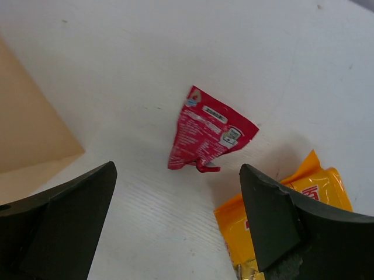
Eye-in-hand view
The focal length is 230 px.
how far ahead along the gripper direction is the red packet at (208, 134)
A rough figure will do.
9 cm.
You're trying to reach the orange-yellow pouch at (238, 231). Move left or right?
Right.
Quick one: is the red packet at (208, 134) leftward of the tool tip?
No.
